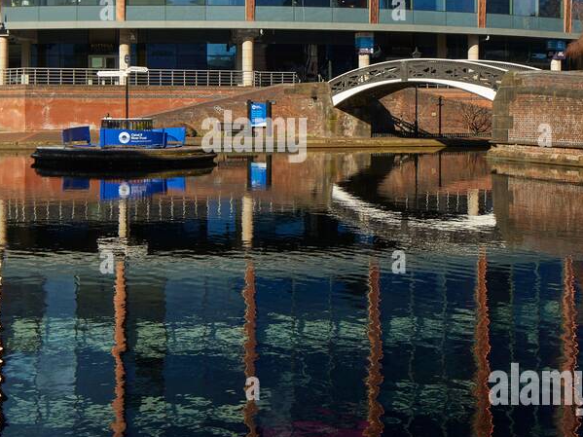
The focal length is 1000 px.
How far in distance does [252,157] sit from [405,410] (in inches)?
1724

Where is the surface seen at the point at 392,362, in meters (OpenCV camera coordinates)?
(1.31, 1.87, 13.20)

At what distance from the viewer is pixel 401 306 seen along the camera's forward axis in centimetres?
1653

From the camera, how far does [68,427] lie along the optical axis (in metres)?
10.5

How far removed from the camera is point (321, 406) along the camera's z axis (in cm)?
1128

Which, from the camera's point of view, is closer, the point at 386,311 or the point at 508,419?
the point at 508,419

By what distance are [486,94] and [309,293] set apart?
1476 inches

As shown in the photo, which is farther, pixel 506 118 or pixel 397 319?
pixel 506 118

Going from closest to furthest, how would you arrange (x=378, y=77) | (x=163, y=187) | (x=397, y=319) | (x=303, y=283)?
1. (x=397, y=319)
2. (x=303, y=283)
3. (x=163, y=187)
4. (x=378, y=77)

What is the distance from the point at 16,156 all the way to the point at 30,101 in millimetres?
8327

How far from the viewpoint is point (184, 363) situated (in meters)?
13.0

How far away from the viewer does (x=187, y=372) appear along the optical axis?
41.3ft

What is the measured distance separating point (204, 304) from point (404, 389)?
17.9 ft

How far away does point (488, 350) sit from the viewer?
544 inches

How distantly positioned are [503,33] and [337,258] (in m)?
54.1

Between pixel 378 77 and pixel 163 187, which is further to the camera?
pixel 378 77

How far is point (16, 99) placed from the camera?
60.7m

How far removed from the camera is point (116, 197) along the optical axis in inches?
1307

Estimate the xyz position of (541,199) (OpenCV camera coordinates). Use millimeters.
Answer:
(7942, -629, 32272)

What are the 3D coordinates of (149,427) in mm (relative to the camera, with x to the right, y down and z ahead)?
(-1483, 2178, 10507)

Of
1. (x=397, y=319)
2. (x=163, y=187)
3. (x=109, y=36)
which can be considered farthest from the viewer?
(x=109, y=36)

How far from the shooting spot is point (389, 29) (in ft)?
222

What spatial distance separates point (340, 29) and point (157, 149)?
25.5 m
